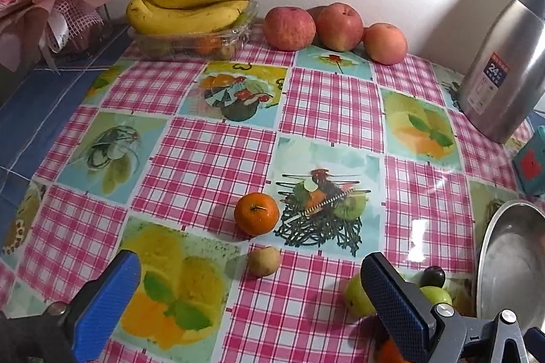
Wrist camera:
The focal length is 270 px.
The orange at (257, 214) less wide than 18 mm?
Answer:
No.
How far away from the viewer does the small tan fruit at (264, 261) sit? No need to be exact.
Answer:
Estimated at 198 mm.
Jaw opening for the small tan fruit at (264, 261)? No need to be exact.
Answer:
Just about 26 mm.
